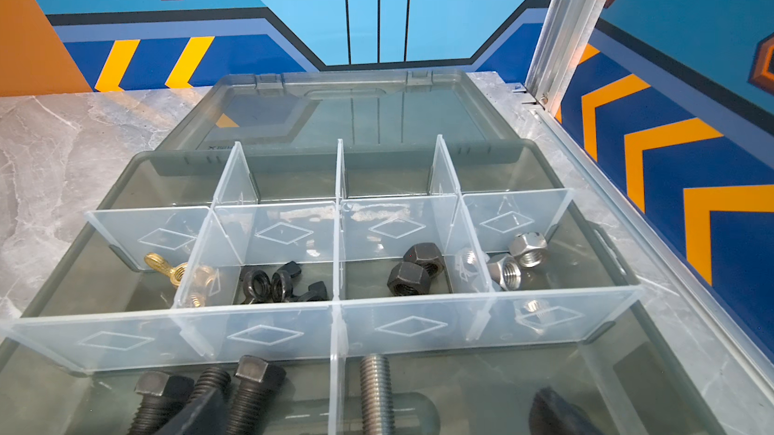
[request] How do I reposition the tool tip sideways and up or down so it's aimed at the silver bolt? Use centimetres.
[reply] 0.2 left, 5.3 down
[request] What is the remaining forward travel for the fingers to reach the silver bolt? Use centimetres. Digits only.
[reply] 3.6
[request] What's the distance to the black bolts from the camera position? Use centimetres. Digits only.
[reply] 15.2
[request] left or right of the gripper, the black bolts?
[reply] left
